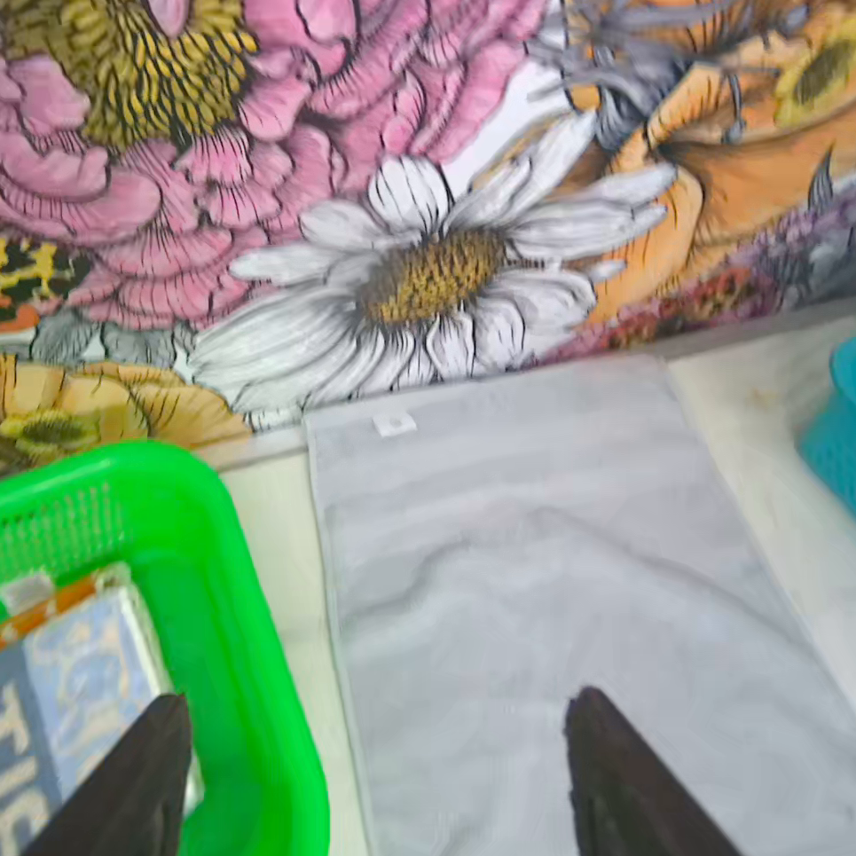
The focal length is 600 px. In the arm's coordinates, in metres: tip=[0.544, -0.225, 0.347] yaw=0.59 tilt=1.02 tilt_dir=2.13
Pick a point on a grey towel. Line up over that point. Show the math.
Grey towel: at (541, 557)
Going straight down, the gripper lands at: (347, 769)
Error right in the picture: about 0.143 m
Error up in the picture: about 0.127 m
Picture right, in the arm's axes = (cos(yaw), sin(yaw)) = (cos(0.59), sin(0.59)) = (0.831, 0.556)
Picture up, in the arm's axes = (-sin(yaw), cos(yaw)) = (-0.556, 0.831)
Move = error right * picture right + error up * picture up = 0.143 * (0.831, 0.556) + 0.127 * (-0.556, 0.831) = (0.048, 0.185) m
Target = tip + move = (0.544, -0.225) + (0.048, 0.185) = (0.592, -0.040) m
Length of the move = sqrt(0.048^2 + 0.185^2) = 0.191 m
Lined up before the move (within 0.02 m)? 0.191 >= 0.02, so no
